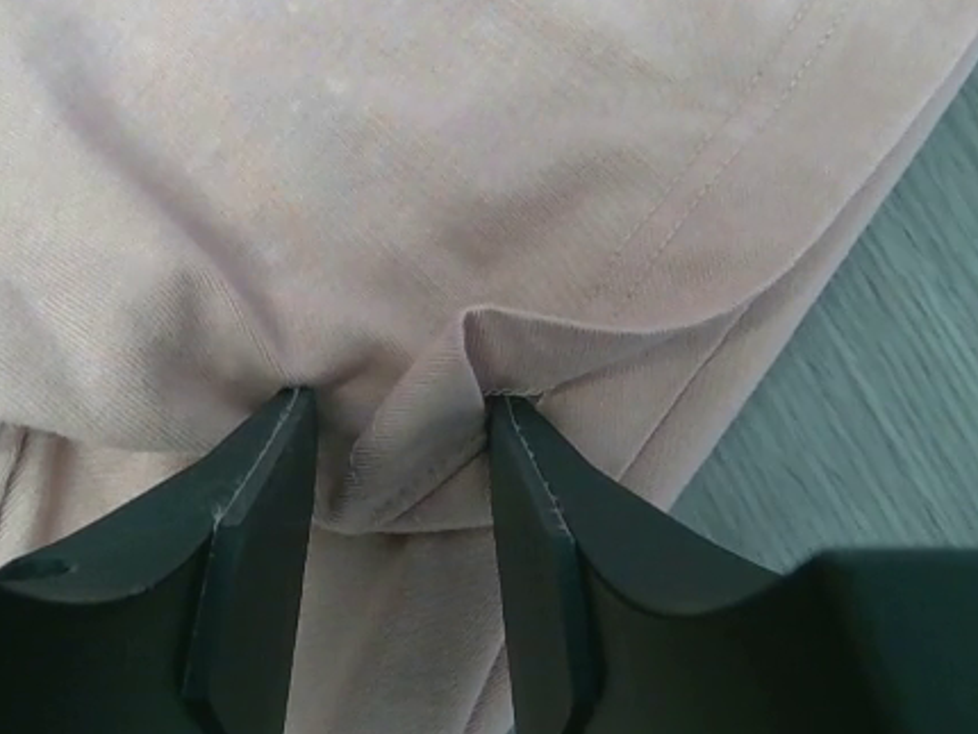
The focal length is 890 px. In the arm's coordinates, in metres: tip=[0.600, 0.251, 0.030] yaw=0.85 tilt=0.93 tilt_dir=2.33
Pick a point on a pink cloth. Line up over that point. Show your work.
Pink cloth: at (130, 101)
Spot straight below the gripper: (398, 417)
Offset right in the picture: about -0.045 m
Offset up in the picture: about 0.053 m
Picture right, in the arm's axes = (cos(yaw), sin(yaw)) = (cos(0.85), sin(0.85)) = (0.660, 0.751)
Picture up, in the arm's axes = (-sin(yaw), cos(yaw)) = (-0.751, 0.660)
Move = offset right * picture right + offset up * picture up = -0.045 * (0.660, 0.751) + 0.053 * (-0.751, 0.660) = (-0.070, 0.001) m
Target = tip + move = (0.600, 0.251) + (-0.070, 0.001) = (0.530, 0.252) m
Length of the move = sqrt((-0.070)^2 + 0.001^2) = 0.070 m
Lined up already (within 0.02 m)? 0.070 >= 0.02, so no
